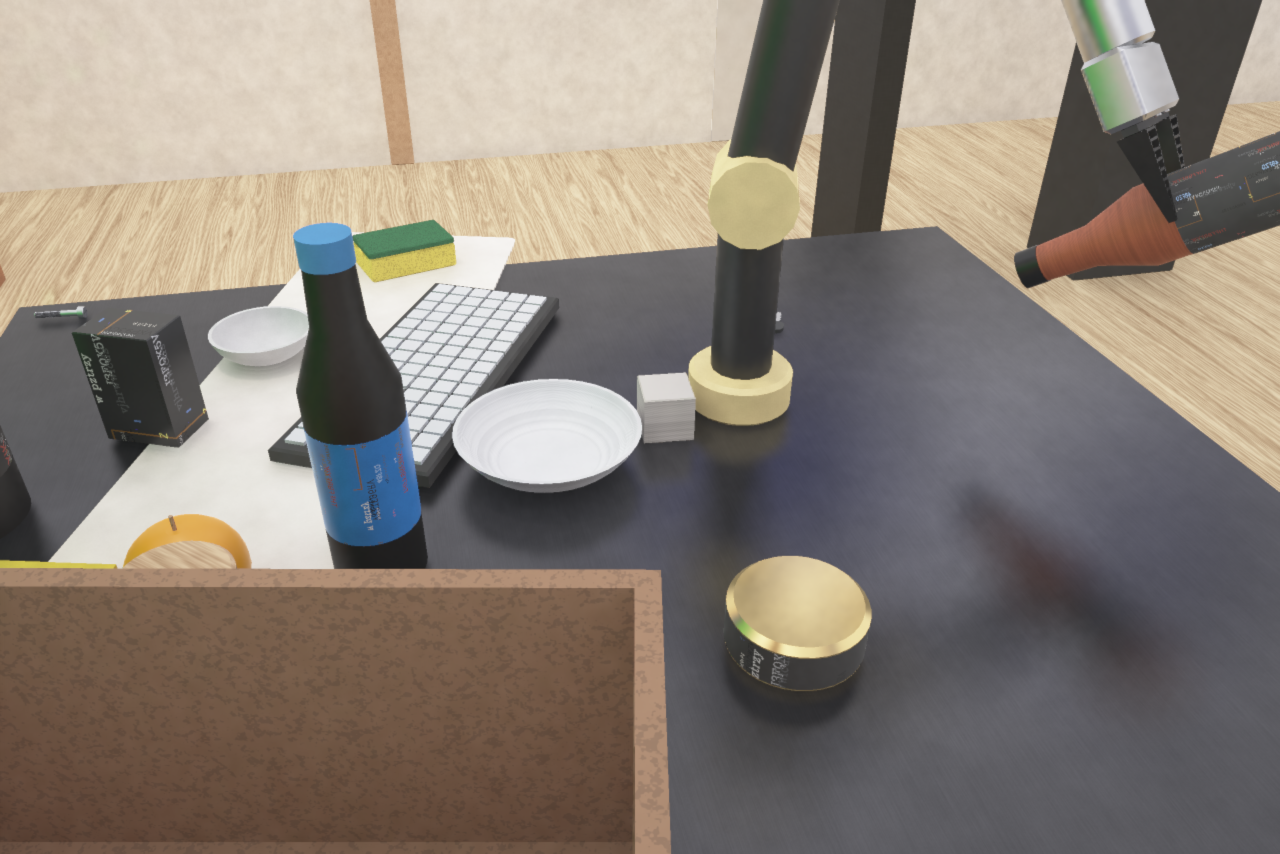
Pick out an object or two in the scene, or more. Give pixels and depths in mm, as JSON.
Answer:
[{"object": "box", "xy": [142, 376], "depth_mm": 723}]

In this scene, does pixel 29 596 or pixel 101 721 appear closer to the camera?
pixel 29 596

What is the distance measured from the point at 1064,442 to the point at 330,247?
0.57 meters

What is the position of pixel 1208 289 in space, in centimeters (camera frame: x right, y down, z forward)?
(158.7, -38.4, 273.7)

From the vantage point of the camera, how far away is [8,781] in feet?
1.48

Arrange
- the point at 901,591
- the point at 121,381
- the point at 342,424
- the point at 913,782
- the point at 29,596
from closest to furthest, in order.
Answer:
the point at 29,596, the point at 913,782, the point at 342,424, the point at 901,591, the point at 121,381

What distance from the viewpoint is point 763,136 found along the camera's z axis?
678 millimetres

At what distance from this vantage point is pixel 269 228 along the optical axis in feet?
9.99

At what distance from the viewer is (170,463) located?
73.9cm

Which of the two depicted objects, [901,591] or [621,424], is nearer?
[901,591]

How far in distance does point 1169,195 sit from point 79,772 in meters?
0.73

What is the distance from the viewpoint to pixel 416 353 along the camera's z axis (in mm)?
849

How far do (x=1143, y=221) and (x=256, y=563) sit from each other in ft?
2.14

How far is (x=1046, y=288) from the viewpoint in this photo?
273.3 cm

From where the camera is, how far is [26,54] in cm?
308.8

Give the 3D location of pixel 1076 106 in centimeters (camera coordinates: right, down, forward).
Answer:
(118.8, -87.2, 266.8)

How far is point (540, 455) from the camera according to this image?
2.460ft

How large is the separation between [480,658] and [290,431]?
409mm
